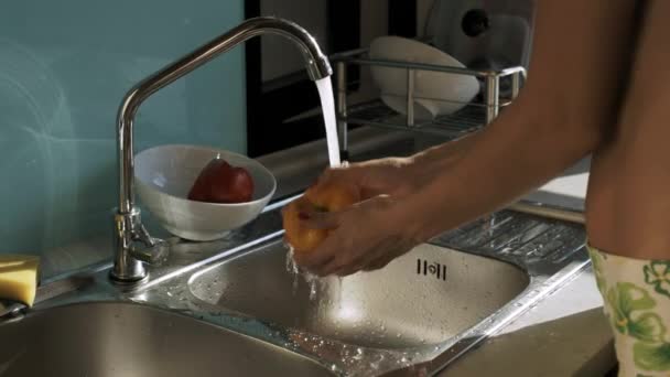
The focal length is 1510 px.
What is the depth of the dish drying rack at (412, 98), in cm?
247.2
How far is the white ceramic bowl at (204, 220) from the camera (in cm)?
211.7
